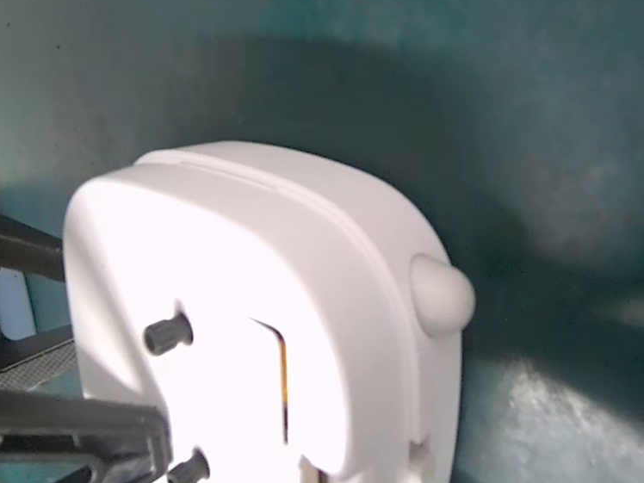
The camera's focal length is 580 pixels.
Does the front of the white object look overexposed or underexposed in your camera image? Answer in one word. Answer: Overexposed
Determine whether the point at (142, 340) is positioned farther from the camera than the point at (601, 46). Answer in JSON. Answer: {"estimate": true}
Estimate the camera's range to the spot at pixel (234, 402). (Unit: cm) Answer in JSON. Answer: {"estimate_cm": 11.5}
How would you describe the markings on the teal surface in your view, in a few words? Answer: Pale, blotchy, uneven patches
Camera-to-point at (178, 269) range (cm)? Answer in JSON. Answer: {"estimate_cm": 11.6}
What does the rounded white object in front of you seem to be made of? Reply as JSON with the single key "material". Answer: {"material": "plastic"}
